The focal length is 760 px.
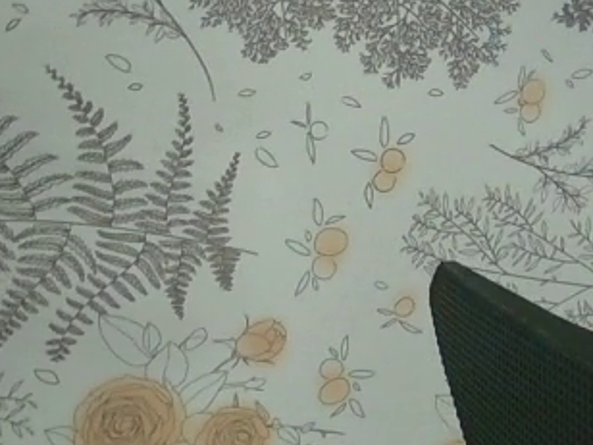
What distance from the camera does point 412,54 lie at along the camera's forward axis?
267 millimetres

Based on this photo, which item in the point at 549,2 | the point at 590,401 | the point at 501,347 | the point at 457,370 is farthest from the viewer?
the point at 549,2

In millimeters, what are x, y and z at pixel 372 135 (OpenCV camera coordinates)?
(26, -31, 271)

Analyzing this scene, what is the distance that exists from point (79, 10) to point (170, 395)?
0.452ft

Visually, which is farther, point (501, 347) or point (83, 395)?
point (83, 395)

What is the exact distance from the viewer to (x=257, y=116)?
25.3 cm

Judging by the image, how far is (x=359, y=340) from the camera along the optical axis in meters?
0.29

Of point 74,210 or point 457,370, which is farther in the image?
point 74,210

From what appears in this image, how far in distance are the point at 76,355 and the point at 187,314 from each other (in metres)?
0.04

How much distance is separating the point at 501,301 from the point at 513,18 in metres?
0.18

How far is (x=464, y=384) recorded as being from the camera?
13.7 centimetres

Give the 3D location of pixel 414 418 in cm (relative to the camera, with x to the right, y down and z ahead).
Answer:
(4.7, 7.9, 31.5)

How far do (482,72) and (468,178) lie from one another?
39 mm

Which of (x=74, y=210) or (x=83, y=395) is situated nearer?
(x=74, y=210)

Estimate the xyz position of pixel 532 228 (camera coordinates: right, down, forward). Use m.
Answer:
(0.091, 0.002, 0.308)

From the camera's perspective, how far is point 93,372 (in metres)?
0.26

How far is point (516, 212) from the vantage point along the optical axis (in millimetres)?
303

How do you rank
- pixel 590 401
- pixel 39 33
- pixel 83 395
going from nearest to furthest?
pixel 590 401 → pixel 39 33 → pixel 83 395

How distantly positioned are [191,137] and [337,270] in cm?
7.6

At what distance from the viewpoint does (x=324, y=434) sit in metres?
0.30

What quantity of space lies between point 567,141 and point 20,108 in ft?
0.67

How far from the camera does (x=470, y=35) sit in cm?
27.3

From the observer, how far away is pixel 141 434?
0.27 m
